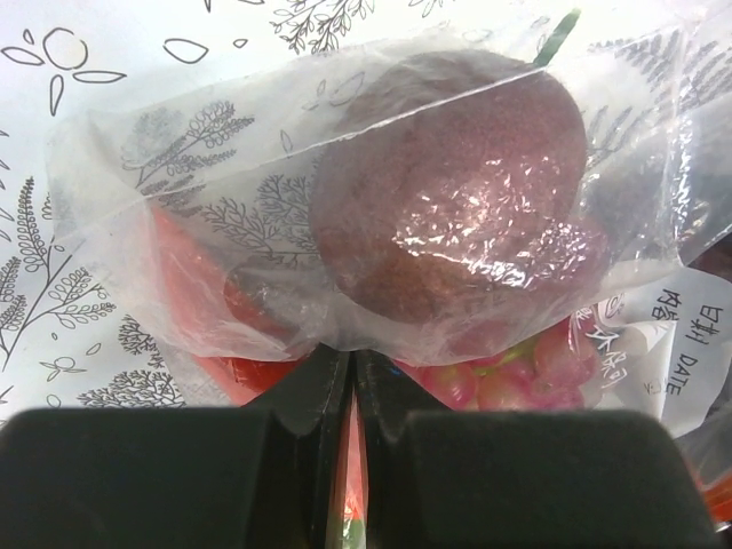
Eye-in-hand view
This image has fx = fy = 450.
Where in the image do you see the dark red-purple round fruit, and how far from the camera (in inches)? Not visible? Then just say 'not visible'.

(445, 195), 4 inches

